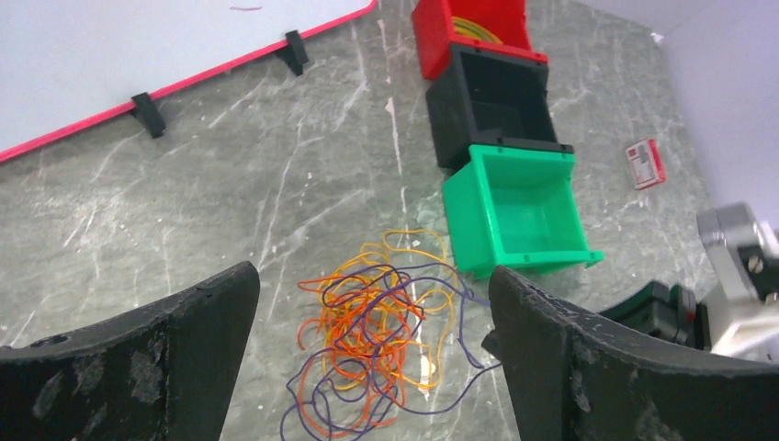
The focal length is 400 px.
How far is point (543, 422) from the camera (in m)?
0.097
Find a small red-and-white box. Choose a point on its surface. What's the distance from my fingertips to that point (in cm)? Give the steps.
Where the fingertips would meet: pixel (372, 269), depth ≈ 14.9 cm
Small red-and-white box: pixel (642, 152), depth ≈ 59.5 cm
Forward = object depth − fingertip depth = 59.5 − 14.9 = 44.6 cm
Right of the fingertips ≈ 39.1 cm
Down from the fingertips ≈ -12.5 cm
Total distance = √(forward² + right² + down²) = √(44.6² + 39.1² + (-12.5)²) = 60.6 cm
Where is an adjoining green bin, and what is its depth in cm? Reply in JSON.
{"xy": [514, 224], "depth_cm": 47.8}
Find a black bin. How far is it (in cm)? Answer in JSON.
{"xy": [488, 109], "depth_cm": 52.1}
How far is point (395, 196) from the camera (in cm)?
42.5
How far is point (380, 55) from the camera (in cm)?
47.8
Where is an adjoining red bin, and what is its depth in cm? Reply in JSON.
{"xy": [436, 39], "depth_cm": 45.0}
